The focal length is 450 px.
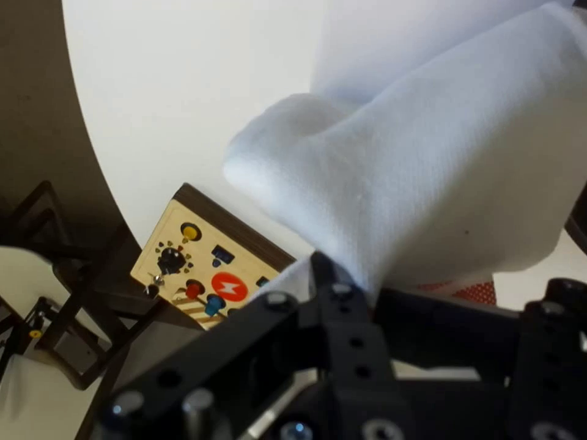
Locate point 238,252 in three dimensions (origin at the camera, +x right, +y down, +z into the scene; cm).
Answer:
(-5.4, 3.1, 43.1)

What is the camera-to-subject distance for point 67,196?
5.554 feet

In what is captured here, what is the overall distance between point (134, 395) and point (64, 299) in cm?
133.1

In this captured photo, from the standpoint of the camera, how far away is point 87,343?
125.8 centimetres

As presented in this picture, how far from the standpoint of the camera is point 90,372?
1.22m

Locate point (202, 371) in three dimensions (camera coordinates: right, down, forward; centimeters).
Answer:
(-1.9, 3.2, 9.4)

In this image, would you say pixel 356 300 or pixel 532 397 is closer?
pixel 532 397

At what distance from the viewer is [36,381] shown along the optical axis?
4.454 feet

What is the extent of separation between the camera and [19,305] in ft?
4.42

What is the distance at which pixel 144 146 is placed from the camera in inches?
16.75

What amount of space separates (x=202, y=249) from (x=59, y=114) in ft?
4.30

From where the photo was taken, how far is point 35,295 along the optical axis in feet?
4.25

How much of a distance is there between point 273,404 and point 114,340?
1.38 m

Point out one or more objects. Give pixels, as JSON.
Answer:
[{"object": "towel", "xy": [405, 153]}]

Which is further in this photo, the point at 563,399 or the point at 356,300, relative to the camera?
the point at 356,300

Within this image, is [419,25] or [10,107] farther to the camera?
[10,107]

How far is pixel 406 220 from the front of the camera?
0.15m

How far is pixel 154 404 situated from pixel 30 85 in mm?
1669
